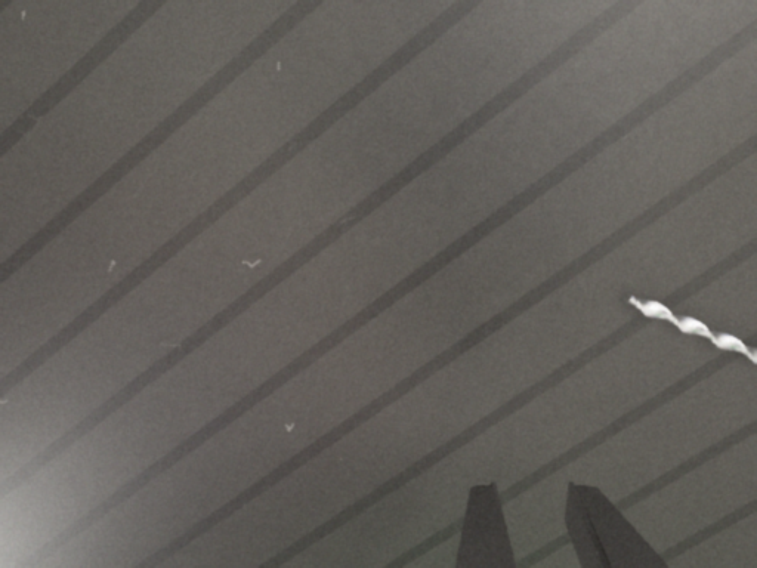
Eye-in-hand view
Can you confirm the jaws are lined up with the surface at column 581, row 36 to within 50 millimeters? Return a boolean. false
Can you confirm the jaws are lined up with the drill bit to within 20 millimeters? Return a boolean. false
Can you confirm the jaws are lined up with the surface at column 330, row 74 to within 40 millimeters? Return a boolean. false
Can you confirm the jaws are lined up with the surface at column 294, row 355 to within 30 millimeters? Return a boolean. false
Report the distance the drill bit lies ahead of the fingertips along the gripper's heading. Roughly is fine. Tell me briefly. Around 35 millimeters forward.
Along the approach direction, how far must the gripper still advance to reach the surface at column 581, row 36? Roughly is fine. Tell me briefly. 40 millimeters along the approach axis.
